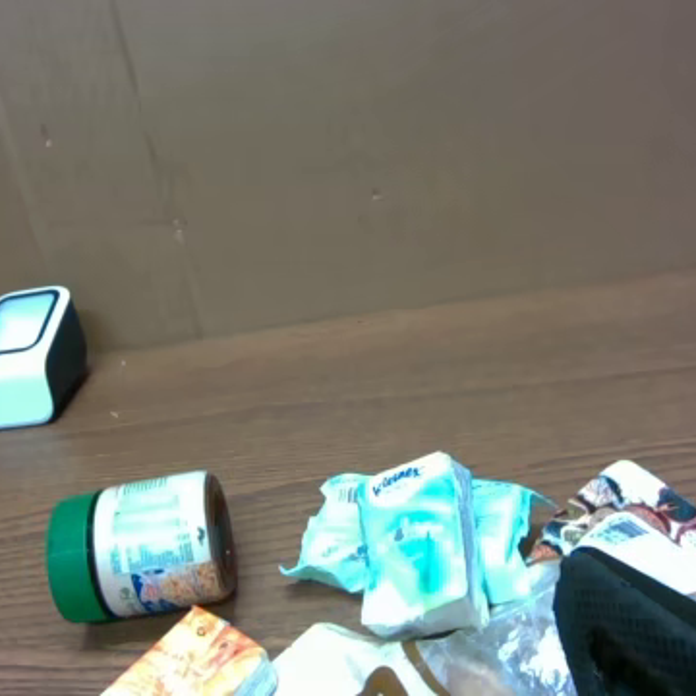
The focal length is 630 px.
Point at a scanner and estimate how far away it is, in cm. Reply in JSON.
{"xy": [20, 358], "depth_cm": 54.3}
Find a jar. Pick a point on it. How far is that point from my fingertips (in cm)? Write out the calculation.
Where the fingertips would meet: pixel (258, 575), depth ≈ 9.5 cm
Jar: pixel (138, 546), depth ≈ 30.0 cm
Ahead = object depth - fingertip depth = 30.0 - 9.5 = 20.5 cm
Right of the fingertips ≈ -5.8 cm
Down from the fingertips ≈ 6.1 cm
Straight-line distance = √(ahead² + right² + down²) = √(20.5² + (-5.8)² + 6.1²) = 22.2 cm
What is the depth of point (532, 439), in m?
0.398
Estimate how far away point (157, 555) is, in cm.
29.8
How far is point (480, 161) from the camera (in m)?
0.551
